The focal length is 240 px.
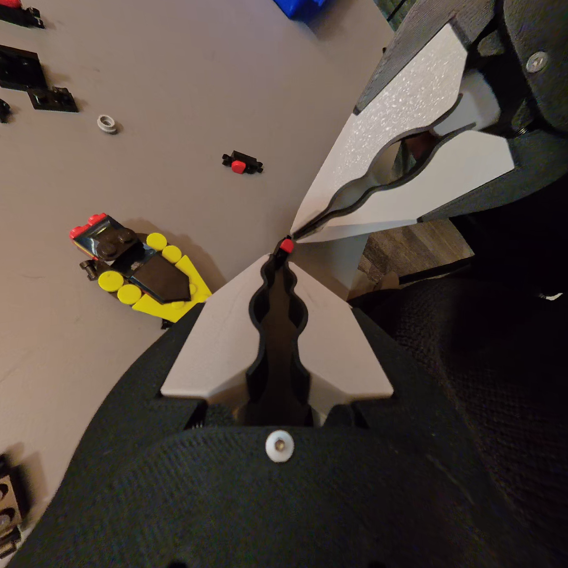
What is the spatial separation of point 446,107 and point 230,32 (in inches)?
7.15

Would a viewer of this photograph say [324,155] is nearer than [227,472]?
No

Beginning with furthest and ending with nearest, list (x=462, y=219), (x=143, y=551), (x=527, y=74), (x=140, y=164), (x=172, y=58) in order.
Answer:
1. (x=462, y=219)
2. (x=172, y=58)
3. (x=140, y=164)
4. (x=527, y=74)
5. (x=143, y=551)

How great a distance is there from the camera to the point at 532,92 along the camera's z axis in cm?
8.8

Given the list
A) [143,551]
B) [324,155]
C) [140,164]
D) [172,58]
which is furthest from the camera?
[324,155]

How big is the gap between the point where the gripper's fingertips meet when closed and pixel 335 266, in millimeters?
53

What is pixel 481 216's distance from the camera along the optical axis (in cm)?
22.2

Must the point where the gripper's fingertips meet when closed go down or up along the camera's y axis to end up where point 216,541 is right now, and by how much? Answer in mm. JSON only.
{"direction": "down", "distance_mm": 56}

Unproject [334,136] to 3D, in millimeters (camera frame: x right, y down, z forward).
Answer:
(47, -138, 223)

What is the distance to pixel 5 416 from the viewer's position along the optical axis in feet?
0.276

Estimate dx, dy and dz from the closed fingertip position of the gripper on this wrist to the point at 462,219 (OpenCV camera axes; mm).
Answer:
(174, -48, 80)

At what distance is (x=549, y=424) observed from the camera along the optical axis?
0.390 feet

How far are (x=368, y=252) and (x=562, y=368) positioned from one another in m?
1.301

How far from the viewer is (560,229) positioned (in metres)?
0.187

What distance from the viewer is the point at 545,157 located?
97 millimetres

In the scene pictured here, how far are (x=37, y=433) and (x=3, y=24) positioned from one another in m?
0.178

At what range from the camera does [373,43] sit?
312 millimetres

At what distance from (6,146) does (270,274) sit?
0.406ft

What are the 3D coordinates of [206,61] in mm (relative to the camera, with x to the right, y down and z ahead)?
(-53, -154, 164)

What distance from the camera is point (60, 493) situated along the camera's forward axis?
1.85 inches

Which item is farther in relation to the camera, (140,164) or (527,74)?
(140,164)

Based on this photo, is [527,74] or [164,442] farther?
[527,74]

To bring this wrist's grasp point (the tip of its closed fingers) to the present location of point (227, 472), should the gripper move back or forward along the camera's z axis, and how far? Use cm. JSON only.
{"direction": "back", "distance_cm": 10.6}

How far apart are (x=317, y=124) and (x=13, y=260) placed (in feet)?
0.744

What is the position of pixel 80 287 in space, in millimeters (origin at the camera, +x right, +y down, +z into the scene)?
(-88, 1, 103)

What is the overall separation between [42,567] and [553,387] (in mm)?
204

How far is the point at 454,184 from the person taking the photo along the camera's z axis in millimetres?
107
